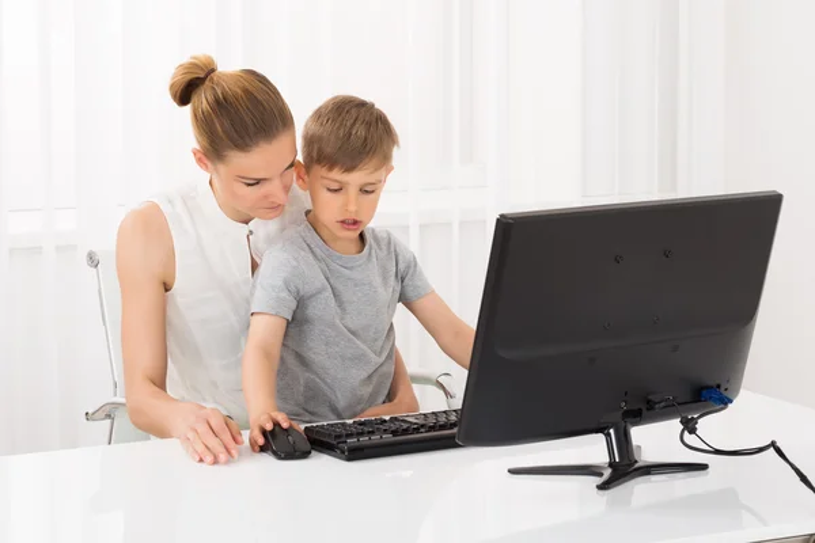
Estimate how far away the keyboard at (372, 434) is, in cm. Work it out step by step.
Endpoints: (309, 443), (458, 426)
Physical size ≈ 21.1 cm
Apparent size = √((458 − 309)² + (443 − 426)²) = 150 px
Focal length ≈ 2290 px
Depth = focal length × physical size / apparent size = 2290 × 21.1 / 150 = 322.1 cm
